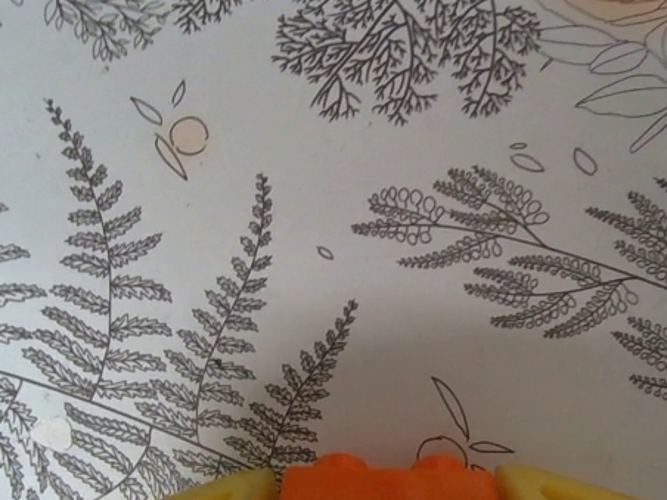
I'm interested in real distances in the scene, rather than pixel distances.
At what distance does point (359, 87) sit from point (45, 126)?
0.195ft

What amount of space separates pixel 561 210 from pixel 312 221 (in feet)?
0.146

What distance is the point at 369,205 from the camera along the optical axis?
0.104 m

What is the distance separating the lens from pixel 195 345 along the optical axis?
0.103 m

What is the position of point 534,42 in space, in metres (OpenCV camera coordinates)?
(0.037, -0.039, 0.105)

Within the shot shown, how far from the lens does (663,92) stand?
10.1 centimetres

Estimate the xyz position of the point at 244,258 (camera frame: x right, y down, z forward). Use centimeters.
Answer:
(-1.6, 0.2, 10.4)

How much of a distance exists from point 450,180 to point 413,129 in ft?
0.038

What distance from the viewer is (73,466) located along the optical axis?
102mm

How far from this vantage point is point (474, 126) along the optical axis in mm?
104

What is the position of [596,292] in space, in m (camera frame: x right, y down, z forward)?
(0.046, 0.007, 0.097)

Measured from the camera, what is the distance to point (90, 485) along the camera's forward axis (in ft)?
0.331

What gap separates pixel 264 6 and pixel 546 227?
0.067m

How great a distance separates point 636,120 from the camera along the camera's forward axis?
0.101 m

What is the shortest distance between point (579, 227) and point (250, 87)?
6.5 centimetres

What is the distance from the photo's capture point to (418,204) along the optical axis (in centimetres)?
10.3

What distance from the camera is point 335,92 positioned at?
108 mm

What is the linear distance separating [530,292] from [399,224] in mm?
26
